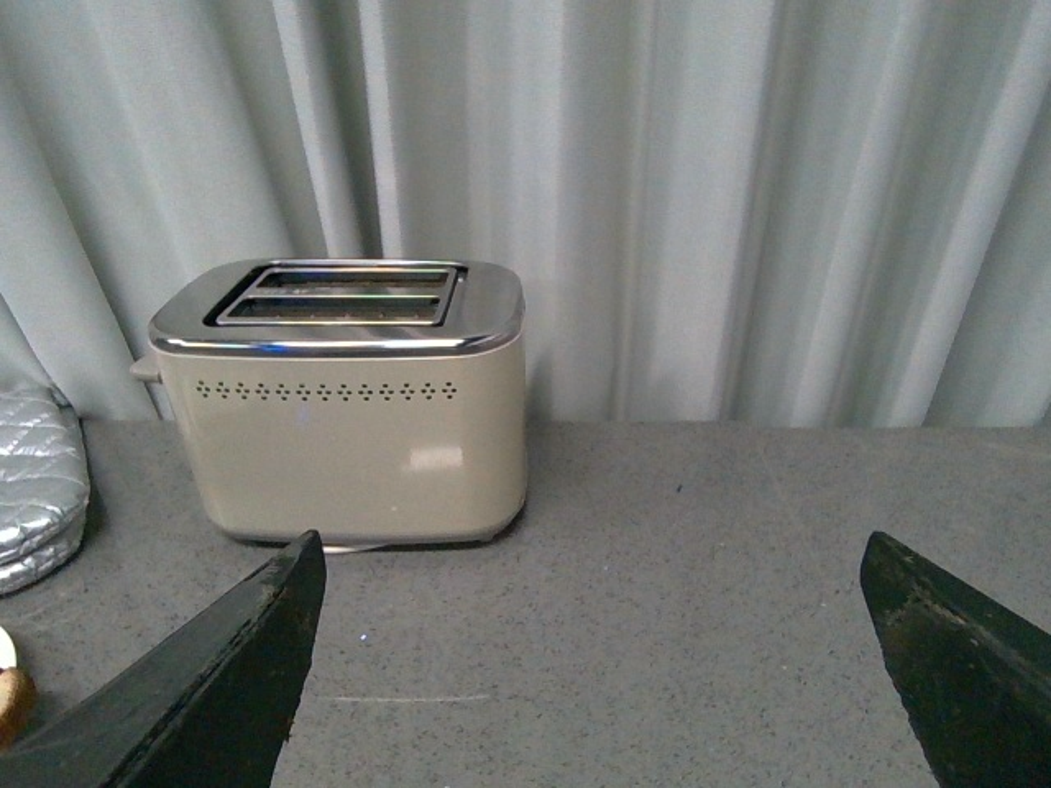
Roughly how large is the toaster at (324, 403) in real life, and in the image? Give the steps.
Actual size ≈ 23.7 cm
Edge pixels: (171, 403), (524, 403)
Apparent size = 524 - 171 = 353 px
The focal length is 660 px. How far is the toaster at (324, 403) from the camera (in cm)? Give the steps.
Distance = focal length · actual size / apparent size = 660 · 23.7 / 353 = 44.3 cm
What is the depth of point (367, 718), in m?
0.381
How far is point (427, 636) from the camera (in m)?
0.432
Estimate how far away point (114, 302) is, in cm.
62.6
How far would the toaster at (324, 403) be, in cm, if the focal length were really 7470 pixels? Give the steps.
Distance = focal length · actual size / apparent size = 7470 · 23.7 / 353 = 501.5 cm
